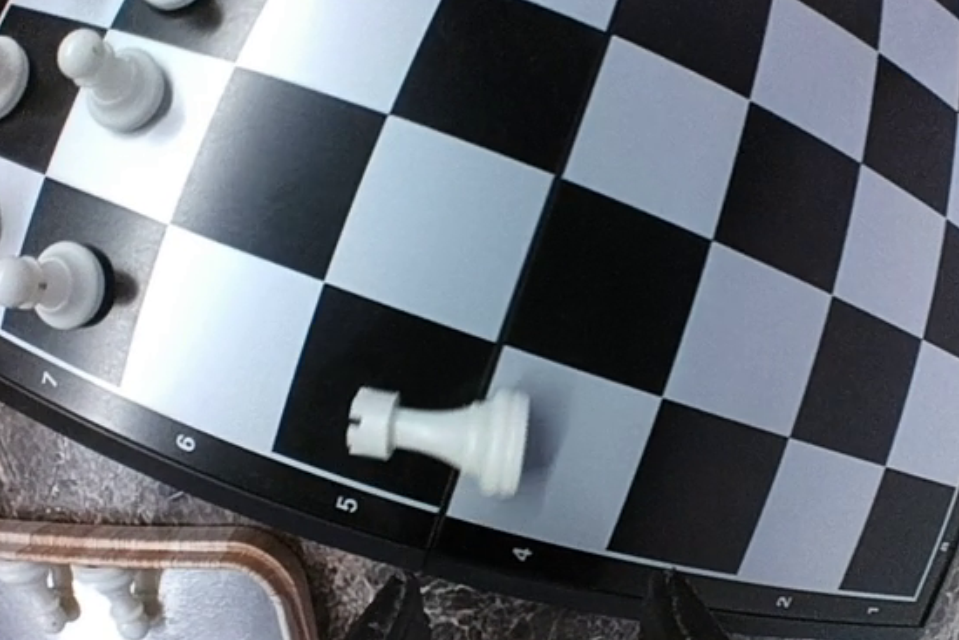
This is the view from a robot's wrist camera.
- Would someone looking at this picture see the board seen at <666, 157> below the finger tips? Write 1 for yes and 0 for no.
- 0.
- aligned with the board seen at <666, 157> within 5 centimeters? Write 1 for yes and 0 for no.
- 0
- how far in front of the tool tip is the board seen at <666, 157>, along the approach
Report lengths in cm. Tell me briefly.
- About 4.9 centimeters, forward only.
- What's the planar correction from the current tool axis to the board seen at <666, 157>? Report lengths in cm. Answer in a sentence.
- The alignment correction needed for the board seen at <666, 157> in the gripper's own frame is 2.5 centimeters to the right and 6.4 centimeters up.
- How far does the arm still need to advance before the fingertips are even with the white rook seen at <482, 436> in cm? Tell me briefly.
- Approximately 1.2 centimeters.
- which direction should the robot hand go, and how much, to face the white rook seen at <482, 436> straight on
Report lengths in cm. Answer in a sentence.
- Shift it 0.8 centimeters to the left and 2.7 centimeters up.
